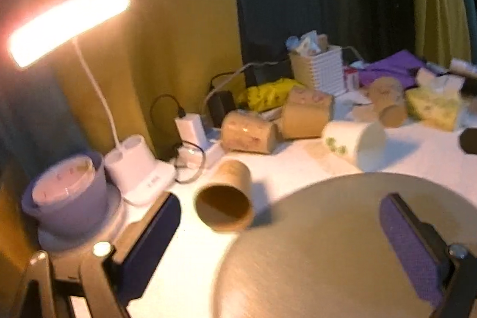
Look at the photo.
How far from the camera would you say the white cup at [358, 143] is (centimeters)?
34.6 cm

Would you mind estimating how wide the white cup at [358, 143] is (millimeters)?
62 mm

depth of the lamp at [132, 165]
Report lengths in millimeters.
382 mm

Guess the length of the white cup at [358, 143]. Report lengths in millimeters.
92 mm

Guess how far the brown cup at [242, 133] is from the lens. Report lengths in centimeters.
43.8 cm

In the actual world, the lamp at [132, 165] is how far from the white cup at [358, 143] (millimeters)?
359 mm

